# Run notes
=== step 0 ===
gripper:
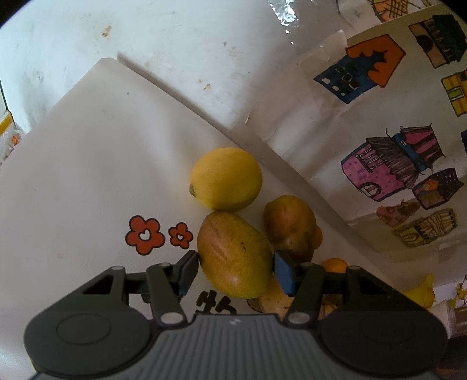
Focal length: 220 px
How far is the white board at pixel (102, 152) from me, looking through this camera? 15.6cm.
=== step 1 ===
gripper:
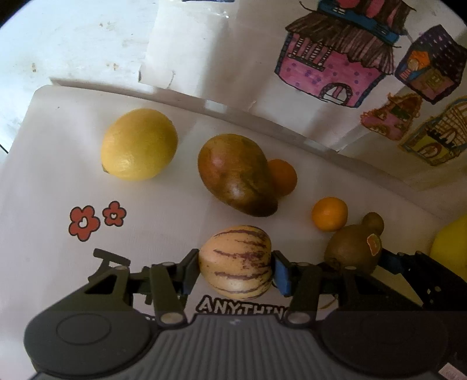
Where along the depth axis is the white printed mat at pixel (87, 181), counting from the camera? 15.9cm.
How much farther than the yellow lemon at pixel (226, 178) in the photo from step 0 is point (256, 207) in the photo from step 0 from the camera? 6.5cm.
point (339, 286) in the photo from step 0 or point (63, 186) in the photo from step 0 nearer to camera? Point (339, 286) in the photo from step 0.
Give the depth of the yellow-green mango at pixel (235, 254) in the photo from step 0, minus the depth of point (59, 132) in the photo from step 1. -2.8cm.
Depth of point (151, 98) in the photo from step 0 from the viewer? 19.3cm.
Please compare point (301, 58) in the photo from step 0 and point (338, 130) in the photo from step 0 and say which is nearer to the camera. Point (301, 58) in the photo from step 0.
